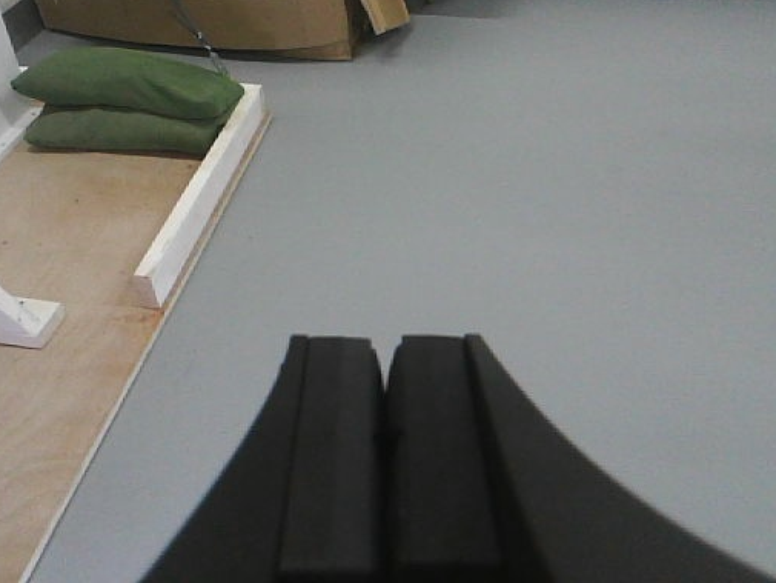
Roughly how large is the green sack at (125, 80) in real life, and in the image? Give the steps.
True size ≈ 46.8 cm
Opposite edges: (26, 70), (242, 92)
Apparent size = √((242 − 26)² + (92 − 70)²) = 217 px
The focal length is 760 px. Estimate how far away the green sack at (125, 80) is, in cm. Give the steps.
Distance = focal length × true size / apparent size = 760 × 46.8 / 217 = 163.9 cm
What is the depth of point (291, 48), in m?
2.033
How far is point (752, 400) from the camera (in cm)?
116.9
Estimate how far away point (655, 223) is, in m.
1.501
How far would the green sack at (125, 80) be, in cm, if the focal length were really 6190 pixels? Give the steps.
Distance = focal length × true size / apparent size = 6190 × 46.8 / 217 = 1335.0 cm
